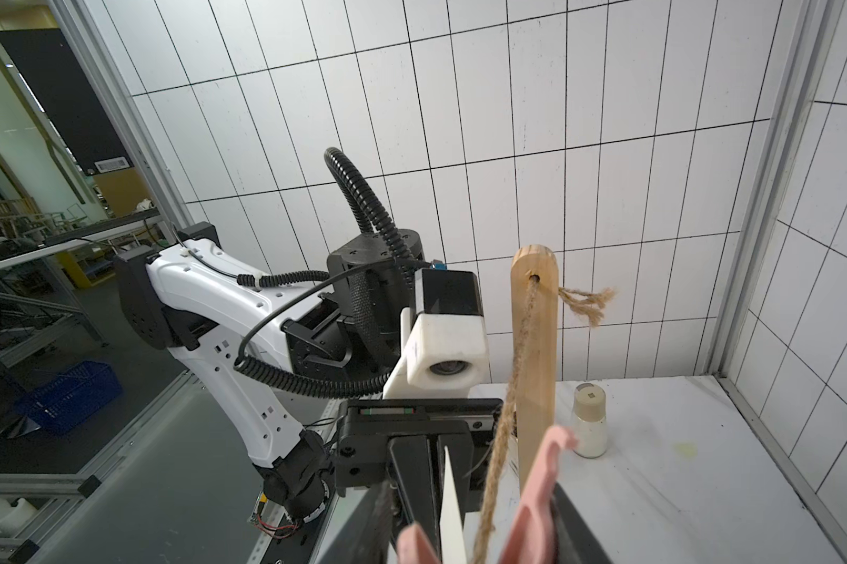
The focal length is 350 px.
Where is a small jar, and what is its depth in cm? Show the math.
Position in the image: (591, 397)
Edge pixels: (587, 382), (590, 457)
Span in pixels = sqrt((590 - 587)**2 + (457 - 382)**2) = 75 px
Real span ~ 12.3 cm
Distance from the camera = focal length * real span / span in pixels = 350 * 12.3 / 75 = 57.4 cm
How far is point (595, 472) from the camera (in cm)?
57.8
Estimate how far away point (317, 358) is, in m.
0.293
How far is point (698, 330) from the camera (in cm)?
72.2
